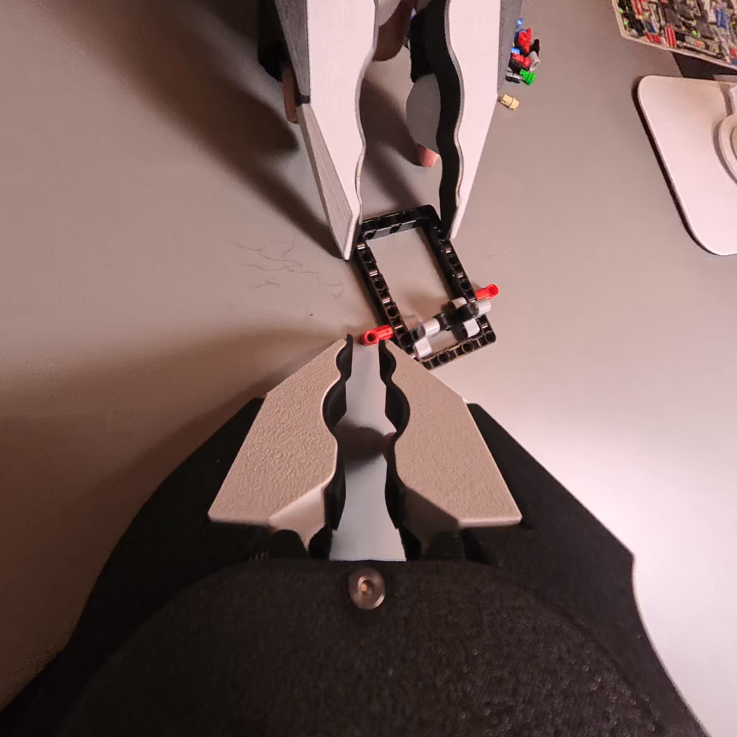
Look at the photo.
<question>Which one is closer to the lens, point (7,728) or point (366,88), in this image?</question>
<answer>Point (7,728).</answer>
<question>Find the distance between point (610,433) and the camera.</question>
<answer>19.3 centimeters.</answer>
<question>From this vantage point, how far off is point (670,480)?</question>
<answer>19.7 centimeters.</answer>
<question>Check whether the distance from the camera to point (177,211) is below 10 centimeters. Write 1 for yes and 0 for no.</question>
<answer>0</answer>
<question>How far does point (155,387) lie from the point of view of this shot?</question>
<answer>13.5 centimeters.</answer>
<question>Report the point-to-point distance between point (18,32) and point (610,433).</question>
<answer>37.5 centimeters.</answer>
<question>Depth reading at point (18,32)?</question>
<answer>14.8 centimeters.</answer>
